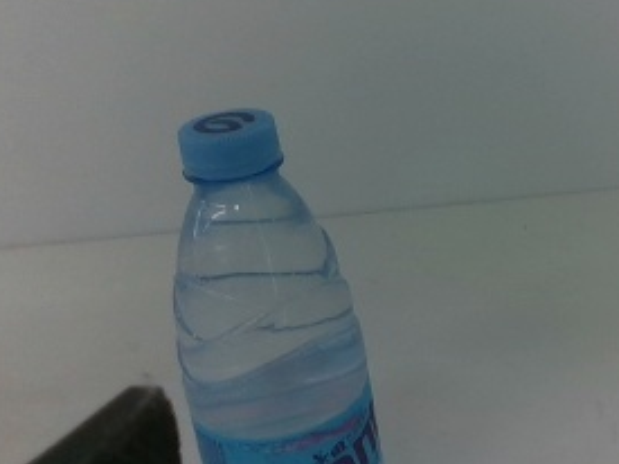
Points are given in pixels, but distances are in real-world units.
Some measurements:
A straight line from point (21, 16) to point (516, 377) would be 14.6in long.
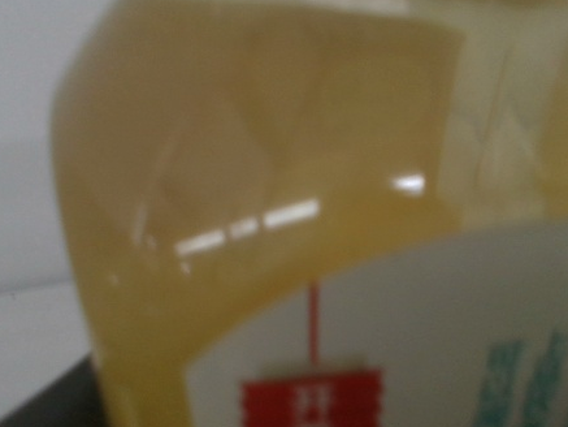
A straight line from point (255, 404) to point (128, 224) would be 8.1in long.
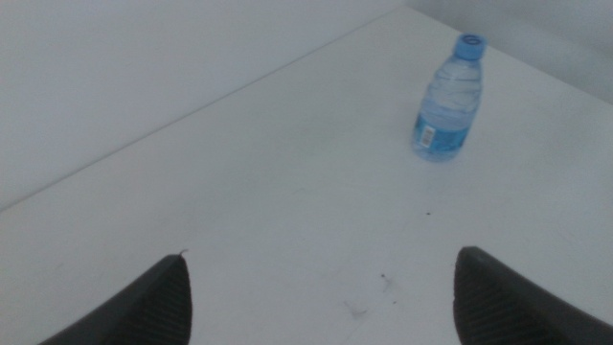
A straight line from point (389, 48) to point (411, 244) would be 16.0in long.
